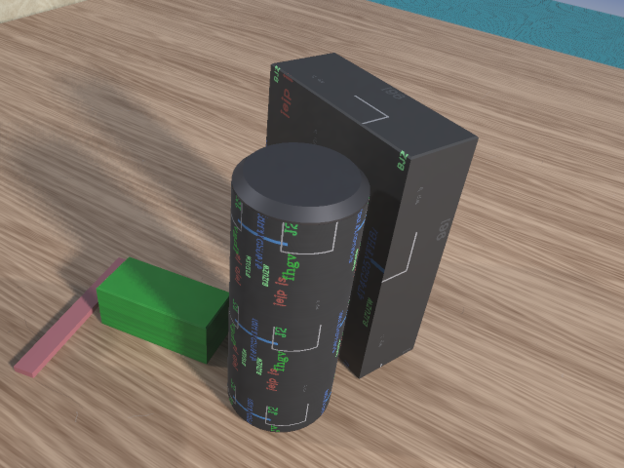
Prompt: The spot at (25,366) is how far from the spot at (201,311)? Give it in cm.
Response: 9.1

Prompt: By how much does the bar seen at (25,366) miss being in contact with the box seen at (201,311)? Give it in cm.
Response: 1.0

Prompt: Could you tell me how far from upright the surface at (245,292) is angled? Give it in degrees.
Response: 0

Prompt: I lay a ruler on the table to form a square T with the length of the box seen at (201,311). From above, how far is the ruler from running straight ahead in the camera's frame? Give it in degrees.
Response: 21

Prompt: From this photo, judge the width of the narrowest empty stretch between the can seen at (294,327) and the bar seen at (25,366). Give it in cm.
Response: 9.0

